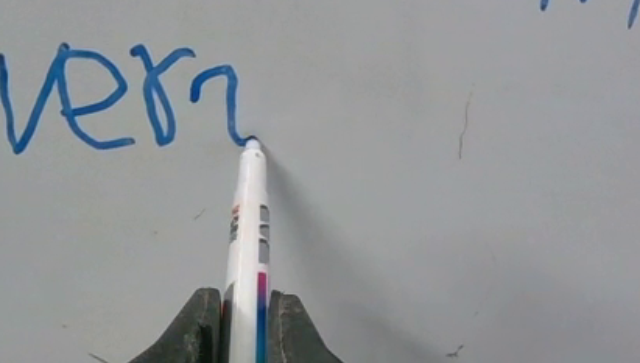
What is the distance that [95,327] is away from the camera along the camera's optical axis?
0.238 meters

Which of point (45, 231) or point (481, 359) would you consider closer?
point (45, 231)

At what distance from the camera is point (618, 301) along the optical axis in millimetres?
252

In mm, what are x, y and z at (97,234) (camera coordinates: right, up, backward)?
(-75, -18, -222)

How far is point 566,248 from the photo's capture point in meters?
0.240

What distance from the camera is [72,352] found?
24.2 cm

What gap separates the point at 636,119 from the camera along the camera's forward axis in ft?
0.723

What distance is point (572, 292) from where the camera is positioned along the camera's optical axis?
0.249 m

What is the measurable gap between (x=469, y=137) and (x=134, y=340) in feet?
0.453

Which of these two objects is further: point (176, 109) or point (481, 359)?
point (481, 359)

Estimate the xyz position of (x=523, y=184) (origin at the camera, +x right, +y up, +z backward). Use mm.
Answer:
(67, -1, -228)

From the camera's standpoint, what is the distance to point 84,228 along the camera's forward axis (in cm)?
22.1

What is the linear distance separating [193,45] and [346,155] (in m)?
0.058

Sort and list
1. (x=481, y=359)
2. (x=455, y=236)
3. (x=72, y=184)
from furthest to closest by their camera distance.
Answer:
1. (x=481, y=359)
2. (x=455, y=236)
3. (x=72, y=184)

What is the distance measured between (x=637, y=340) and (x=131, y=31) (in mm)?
214

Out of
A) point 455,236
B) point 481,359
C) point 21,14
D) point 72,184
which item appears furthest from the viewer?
point 481,359

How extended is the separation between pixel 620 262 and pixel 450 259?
0.201 ft

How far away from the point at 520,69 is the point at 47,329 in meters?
0.183

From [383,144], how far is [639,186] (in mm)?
88

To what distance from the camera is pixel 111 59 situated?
0.651 ft

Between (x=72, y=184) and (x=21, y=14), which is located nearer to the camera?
(x=21, y=14)

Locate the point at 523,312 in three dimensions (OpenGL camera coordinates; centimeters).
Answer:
(7.5, -4.8, -25.1)

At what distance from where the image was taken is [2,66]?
196mm
